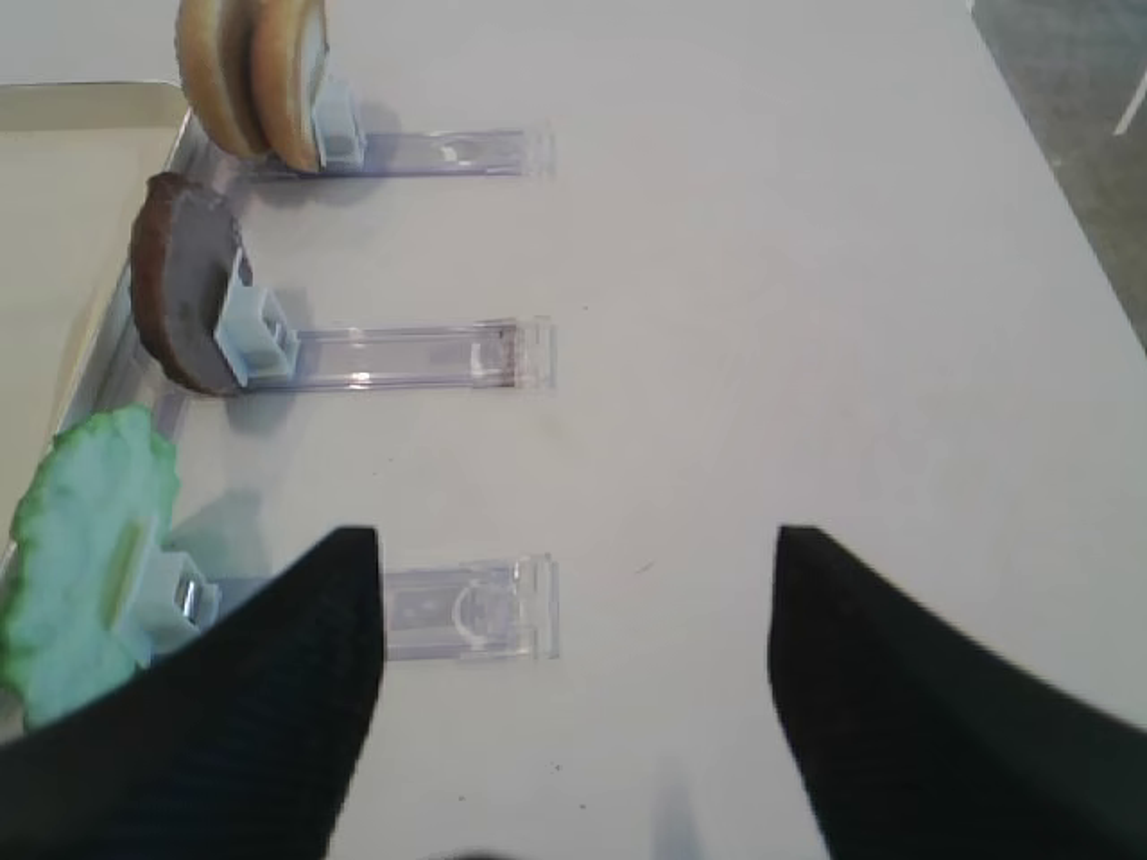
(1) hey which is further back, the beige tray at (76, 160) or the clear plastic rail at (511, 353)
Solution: The beige tray
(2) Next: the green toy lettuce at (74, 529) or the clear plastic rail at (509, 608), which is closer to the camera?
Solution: The green toy lettuce
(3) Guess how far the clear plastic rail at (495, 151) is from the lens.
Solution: 50 centimetres
